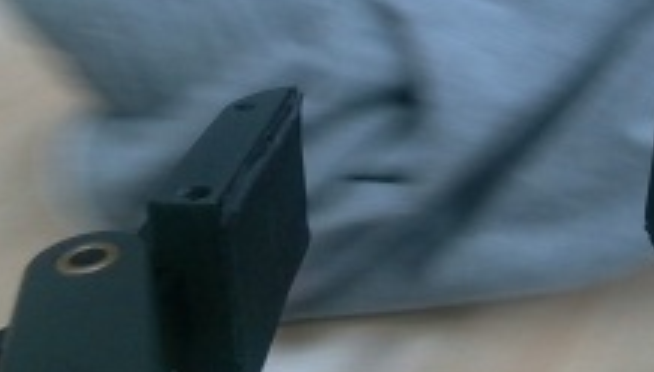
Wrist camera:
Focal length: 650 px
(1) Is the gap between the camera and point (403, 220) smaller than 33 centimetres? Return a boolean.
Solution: true
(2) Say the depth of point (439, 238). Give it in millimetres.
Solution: 167 millimetres
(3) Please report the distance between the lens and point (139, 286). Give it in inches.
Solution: 2.9 inches
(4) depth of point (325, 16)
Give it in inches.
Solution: 7.7 inches
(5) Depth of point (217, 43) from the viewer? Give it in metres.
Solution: 0.190 metres
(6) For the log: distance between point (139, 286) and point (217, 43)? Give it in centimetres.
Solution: 12.7 centimetres
